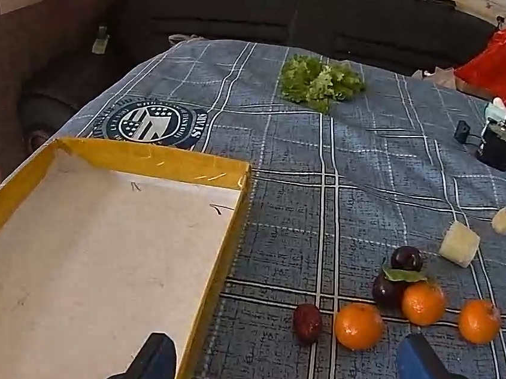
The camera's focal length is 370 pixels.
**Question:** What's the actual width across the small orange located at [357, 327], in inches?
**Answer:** 1.3 in

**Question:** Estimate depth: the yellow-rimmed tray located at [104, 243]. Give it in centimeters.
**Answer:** 29.0 cm

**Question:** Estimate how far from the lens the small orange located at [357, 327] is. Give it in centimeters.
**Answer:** 23.8 cm

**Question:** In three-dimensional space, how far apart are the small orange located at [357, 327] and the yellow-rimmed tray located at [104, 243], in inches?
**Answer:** 8.6 in

